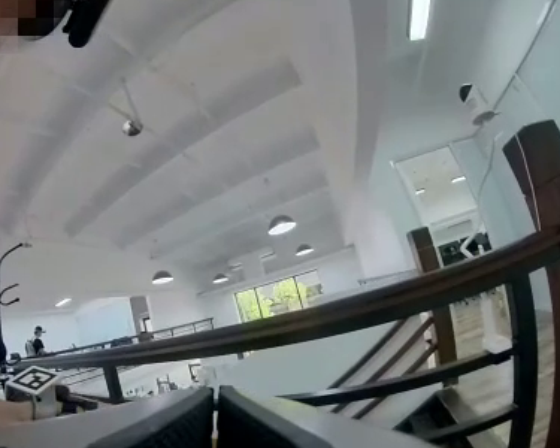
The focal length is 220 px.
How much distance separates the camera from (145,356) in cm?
60.4

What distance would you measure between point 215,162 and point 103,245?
3.420 meters

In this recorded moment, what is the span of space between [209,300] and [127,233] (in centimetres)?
271.8

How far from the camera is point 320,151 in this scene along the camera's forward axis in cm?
464.6

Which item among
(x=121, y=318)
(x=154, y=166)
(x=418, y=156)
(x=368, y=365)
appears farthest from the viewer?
(x=121, y=318)

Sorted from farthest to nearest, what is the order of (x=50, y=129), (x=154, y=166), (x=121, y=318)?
(x=121, y=318) > (x=154, y=166) > (x=50, y=129)

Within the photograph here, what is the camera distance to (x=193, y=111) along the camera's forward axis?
114.29 inches

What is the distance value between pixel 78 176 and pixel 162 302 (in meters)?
3.385

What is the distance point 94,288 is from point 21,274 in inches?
69.01

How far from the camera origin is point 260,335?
534 millimetres

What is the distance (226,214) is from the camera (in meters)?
5.542

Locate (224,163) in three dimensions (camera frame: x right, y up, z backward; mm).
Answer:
(-966, 1126, -4097)

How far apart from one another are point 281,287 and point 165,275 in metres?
2.833

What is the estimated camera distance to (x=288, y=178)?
5.197 metres

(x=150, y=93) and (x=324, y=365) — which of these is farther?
(x=150, y=93)

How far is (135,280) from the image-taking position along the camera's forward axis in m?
4.637

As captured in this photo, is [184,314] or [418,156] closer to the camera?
[418,156]

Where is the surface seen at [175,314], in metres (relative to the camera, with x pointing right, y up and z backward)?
(-2.506, -2.156, -4.762)

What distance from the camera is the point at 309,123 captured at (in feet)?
12.820

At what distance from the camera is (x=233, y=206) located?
541.8cm

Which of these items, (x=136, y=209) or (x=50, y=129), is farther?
(x=136, y=209)

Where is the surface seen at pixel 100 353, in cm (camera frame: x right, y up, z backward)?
(-76.8, -54.0, -66.9)

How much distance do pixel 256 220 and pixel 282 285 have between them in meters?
1.769
